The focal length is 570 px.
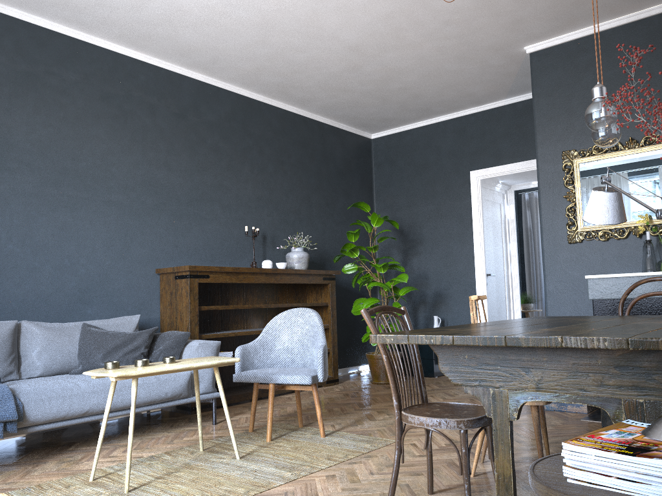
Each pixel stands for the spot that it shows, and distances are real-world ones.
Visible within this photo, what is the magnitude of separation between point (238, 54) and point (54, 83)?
150 cm

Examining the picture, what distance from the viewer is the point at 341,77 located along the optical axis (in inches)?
217

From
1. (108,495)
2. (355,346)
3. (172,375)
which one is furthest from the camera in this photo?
(355,346)

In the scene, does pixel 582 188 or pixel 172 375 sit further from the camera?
pixel 582 188

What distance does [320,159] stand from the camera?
6619mm

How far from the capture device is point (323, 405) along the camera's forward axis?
472 centimetres

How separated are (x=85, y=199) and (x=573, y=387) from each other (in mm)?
3843

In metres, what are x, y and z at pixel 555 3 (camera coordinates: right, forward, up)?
(1.67, 4.26, 1.88)

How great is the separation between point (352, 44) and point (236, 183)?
1715 mm

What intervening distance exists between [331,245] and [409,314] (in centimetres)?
130

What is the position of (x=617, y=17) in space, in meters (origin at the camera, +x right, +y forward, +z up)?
(2.25, 4.49, 1.88)

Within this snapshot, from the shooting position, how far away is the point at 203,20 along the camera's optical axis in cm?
434

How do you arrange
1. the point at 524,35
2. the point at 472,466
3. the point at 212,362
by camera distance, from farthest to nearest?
the point at 524,35 → the point at 212,362 → the point at 472,466

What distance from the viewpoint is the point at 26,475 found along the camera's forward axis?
9.69 feet

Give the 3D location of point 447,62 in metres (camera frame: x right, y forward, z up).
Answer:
(1.06, 5.24, 1.78)

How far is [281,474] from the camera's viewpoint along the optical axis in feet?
9.25

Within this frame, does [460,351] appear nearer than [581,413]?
Yes

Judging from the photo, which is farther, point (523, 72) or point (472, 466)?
point (523, 72)

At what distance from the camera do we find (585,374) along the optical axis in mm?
1664

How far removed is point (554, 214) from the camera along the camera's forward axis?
15.7ft

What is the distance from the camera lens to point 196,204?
520cm

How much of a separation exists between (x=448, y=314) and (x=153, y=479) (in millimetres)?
4459

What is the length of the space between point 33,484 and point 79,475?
204 mm
